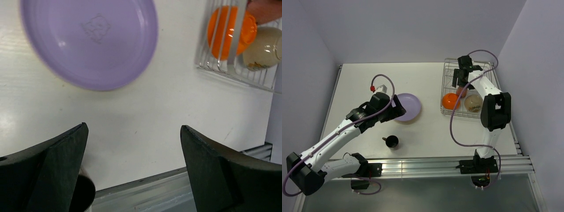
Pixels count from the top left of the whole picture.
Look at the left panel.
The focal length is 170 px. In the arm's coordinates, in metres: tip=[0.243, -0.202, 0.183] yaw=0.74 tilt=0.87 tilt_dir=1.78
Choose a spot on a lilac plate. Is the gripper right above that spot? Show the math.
Lilac plate: at (90, 40)
Spot straight below the gripper: (85, 102)
Error right in the picture ≈ 0.007 m
Error up in the picture ≈ 0.102 m
Picture right, in the arm's axes = (cos(yaw), sin(yaw)) = (cos(0.74), sin(0.74)) = (0.738, 0.674)
Picture up, in the arm's axes = (-sin(yaw), cos(yaw)) = (-0.674, 0.738)
Move = error right × picture right + error up × picture up = 0.007 × (0.738, 0.674) + 0.102 × (-0.674, 0.738) = (-0.064, 0.080) m
New position = tip + move = (0.243, -0.202) + (-0.064, 0.080) = (0.179, -0.122) m
Length of the move = √((-0.064)² + 0.080²) = 0.102 m
Lined up (within 0.02 m)? 0.102 ≥ 0.02, so no
